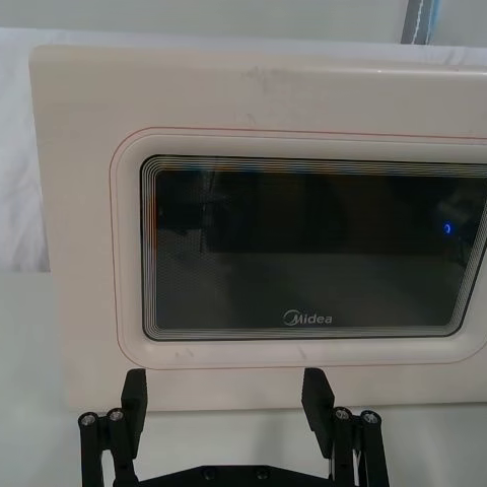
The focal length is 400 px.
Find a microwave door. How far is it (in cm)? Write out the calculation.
Pixel: (300, 255)
Edges: (141, 248), (486, 248)
Size in pixels = 486 - 141 = 345 px
Actual size ≈ 22.6 cm
Depth = focal length * actual size / size in pixels = 400 * 22.6 / 345 = 26.2 cm
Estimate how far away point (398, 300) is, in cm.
27.7
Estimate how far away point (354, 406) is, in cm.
30.3
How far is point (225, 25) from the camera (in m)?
0.707
